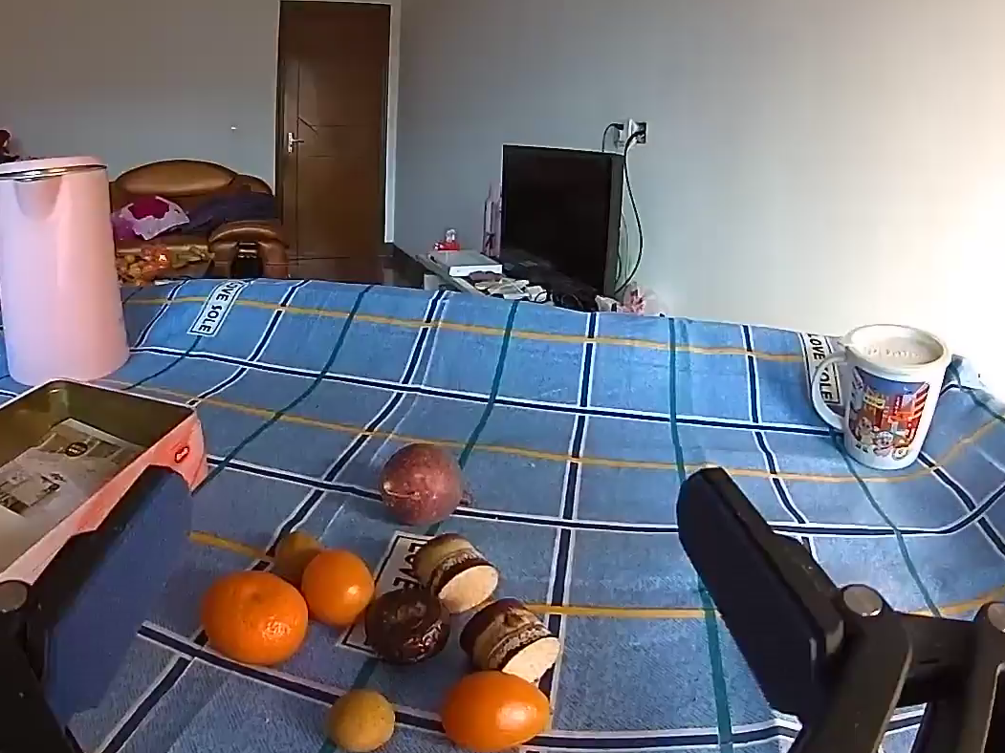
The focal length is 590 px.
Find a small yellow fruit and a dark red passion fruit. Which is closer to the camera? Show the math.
Small yellow fruit: pixel (360, 720), depth: about 17.6 cm
Dark red passion fruit: pixel (420, 483), depth: about 31.4 cm
Compare the depths: 17.6 < 31.4
Closer to the camera: small yellow fruit
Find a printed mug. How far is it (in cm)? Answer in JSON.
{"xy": [886, 395], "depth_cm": 34.3}
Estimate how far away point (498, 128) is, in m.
2.789
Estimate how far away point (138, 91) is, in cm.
378.4
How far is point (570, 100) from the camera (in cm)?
215.1
